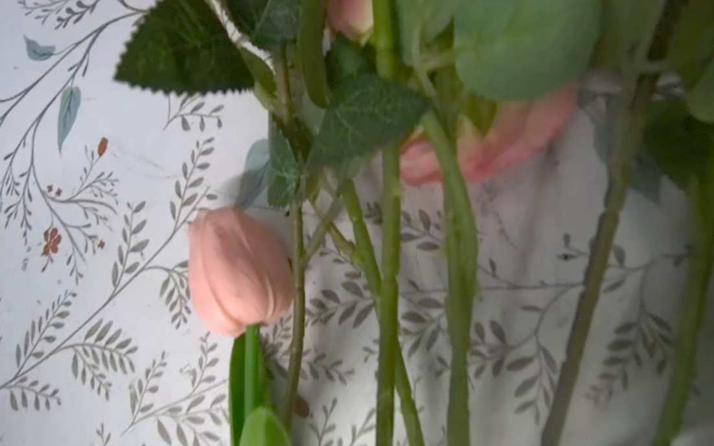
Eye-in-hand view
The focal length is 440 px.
- How far back from the point at (x=656, y=260) is the point at (x=126, y=165) along the optical axis?
[A] 77 mm [B] 38 mm [C] 54 mm
- A
- What's the camera's distance to the point at (x=271, y=238)?
[A] 297 mm [B] 83 mm [C] 562 mm [D] 157 mm
- D
- Are the camera and the pink tulip bud located at (x=238, y=269) separated by more than 200 mm?
[A] Yes [B] No
- B
- What's the as-the-crow-flies distance from the pink tulip bud located at (x=238, y=269) to the single green stem located at (x=386, y=423)?
[A] 25 mm [B] 65 mm [C] 104 mm [D] 40 mm
- B
- distance from camera to the single green stem located at (x=386, y=423)?
[A] 197 mm [B] 122 mm
- B
- From the camera's point of view, is the point at (x=330, y=217) more than 400 mm away?
[A] No [B] Yes
- A
- How far from the camera would you say the point at (x=661, y=231) is?
[A] 129 mm [B] 77 mm [C] 217 mm
- A
- The point at (x=287, y=359) is how far from the camera?
[A] 162 mm [B] 60 mm [C] 98 mm
- A
